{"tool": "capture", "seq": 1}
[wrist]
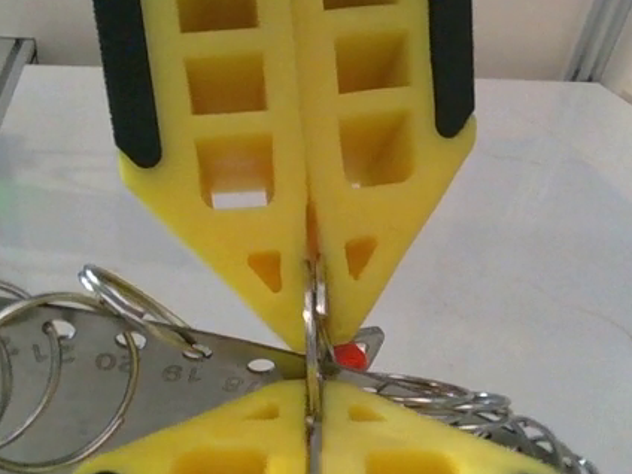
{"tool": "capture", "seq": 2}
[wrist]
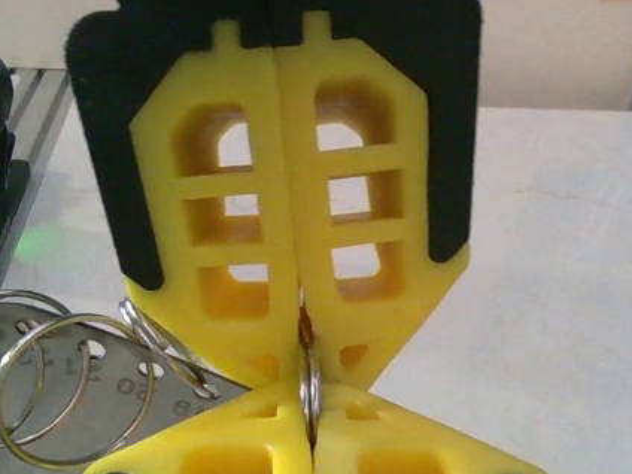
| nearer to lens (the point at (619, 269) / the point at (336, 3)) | The point at (336, 3). |
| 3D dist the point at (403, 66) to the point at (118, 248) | 5 centimetres. |
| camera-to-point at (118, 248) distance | 8 centimetres. |
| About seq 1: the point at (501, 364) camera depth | 35 centimetres. |
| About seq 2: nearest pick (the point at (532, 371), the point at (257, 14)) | The point at (257, 14). |
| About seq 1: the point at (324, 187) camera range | 8 centimetres. |
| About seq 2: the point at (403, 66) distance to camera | 7 centimetres. |
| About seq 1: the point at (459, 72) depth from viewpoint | 8 centimetres. |
